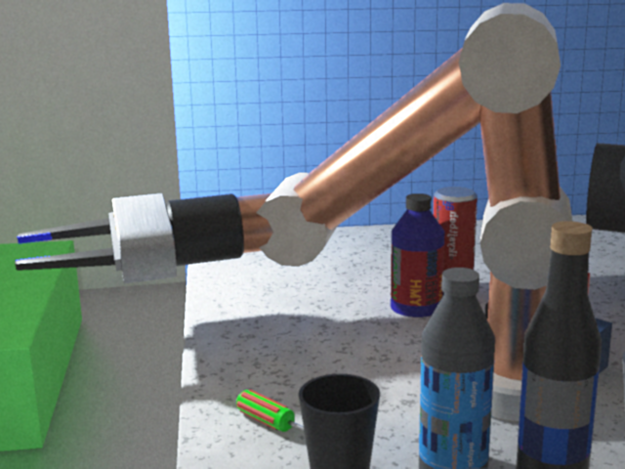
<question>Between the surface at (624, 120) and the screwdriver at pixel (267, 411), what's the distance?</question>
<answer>828 millimeters</answer>
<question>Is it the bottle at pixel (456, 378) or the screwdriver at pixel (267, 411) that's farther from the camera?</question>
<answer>the screwdriver</answer>
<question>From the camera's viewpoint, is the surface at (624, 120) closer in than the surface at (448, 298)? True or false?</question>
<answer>false</answer>
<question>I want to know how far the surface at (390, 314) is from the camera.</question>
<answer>1103 millimeters</answer>
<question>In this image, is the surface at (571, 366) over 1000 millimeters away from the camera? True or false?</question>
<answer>false</answer>
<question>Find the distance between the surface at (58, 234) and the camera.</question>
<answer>1020 millimeters</answer>
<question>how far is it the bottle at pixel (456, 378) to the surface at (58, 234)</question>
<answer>502 millimeters</answer>
